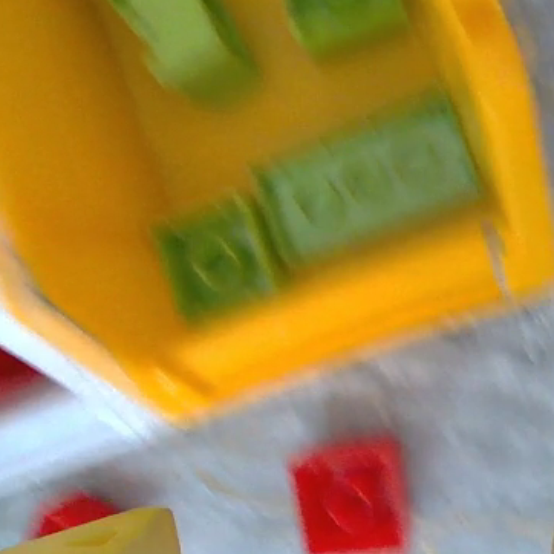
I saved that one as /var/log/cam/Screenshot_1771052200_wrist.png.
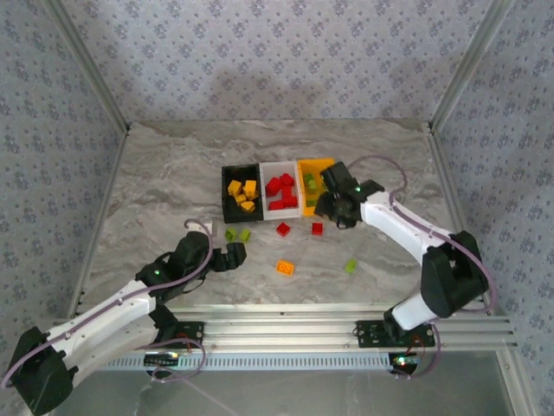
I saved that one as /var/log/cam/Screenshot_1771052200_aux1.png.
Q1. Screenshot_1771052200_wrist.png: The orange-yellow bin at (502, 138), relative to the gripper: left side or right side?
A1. right

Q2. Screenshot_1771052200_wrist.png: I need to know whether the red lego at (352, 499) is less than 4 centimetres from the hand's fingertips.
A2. No.

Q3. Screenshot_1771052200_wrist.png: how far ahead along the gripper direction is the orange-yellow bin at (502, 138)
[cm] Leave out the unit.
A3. 5.1

